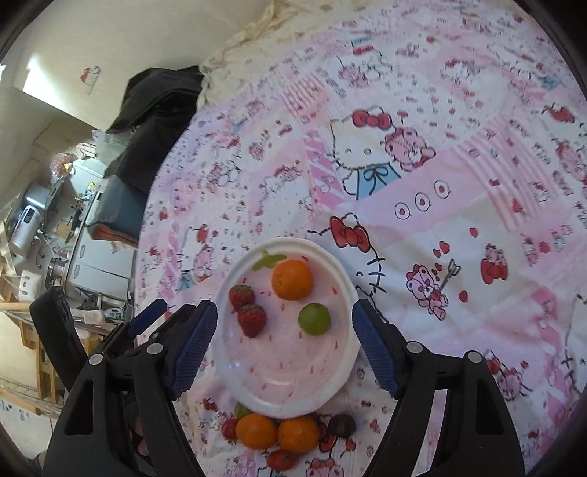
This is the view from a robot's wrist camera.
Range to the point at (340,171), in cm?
24.6 cm.

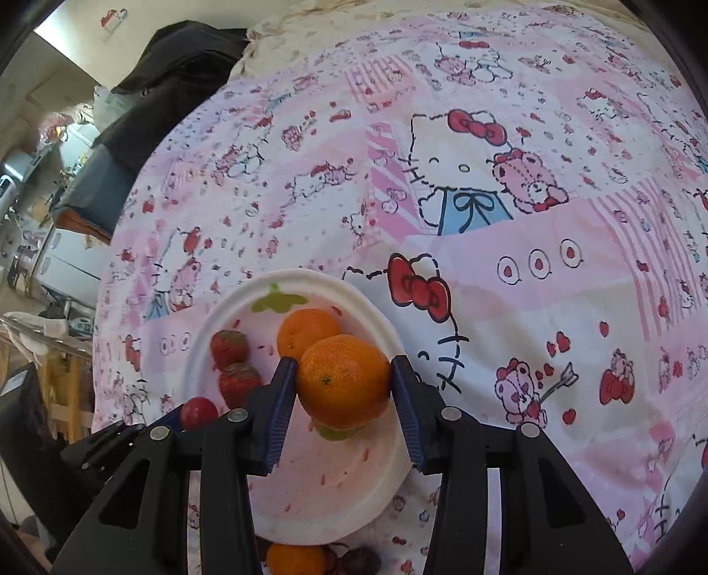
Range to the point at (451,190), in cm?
17.1 cm.

